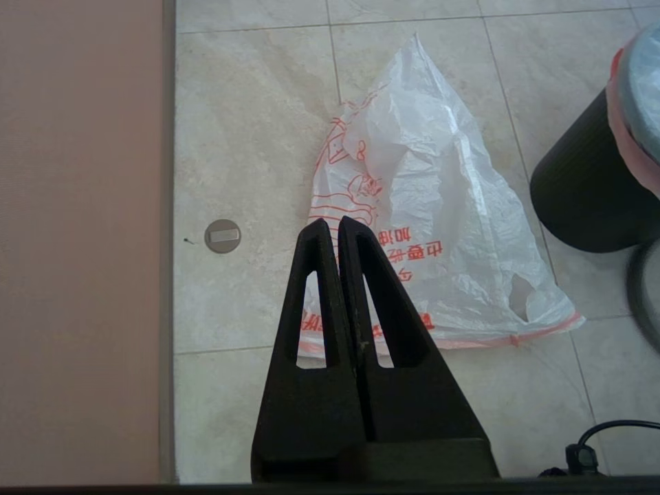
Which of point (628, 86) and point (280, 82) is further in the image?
point (280, 82)

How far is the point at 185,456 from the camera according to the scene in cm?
61.6

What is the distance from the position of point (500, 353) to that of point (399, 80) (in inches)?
17.29

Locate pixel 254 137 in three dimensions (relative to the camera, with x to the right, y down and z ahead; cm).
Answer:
(-14.2, -20.2, 82.1)

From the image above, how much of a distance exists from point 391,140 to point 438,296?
228 millimetres

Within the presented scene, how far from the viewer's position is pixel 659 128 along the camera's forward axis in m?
0.520

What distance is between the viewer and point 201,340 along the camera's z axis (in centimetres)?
67.2

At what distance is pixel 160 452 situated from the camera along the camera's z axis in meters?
0.566

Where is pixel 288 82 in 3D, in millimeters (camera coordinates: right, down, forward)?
(-85, -322, 879)

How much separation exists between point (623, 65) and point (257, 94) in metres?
0.576

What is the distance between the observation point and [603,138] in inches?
23.85

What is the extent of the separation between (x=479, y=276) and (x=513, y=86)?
50.2 centimetres

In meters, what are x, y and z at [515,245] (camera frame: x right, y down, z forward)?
(0.237, -0.002, 0.604)

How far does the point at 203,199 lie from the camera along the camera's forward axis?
0.763 meters

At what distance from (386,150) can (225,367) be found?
0.395 metres

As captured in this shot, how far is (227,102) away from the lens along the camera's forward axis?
0.846 metres

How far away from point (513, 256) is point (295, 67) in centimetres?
56.1

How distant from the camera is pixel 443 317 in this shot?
2.115 ft

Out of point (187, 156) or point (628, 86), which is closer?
point (628, 86)

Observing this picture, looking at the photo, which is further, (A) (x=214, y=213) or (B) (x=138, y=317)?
(A) (x=214, y=213)

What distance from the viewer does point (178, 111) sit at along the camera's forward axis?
2.707 feet
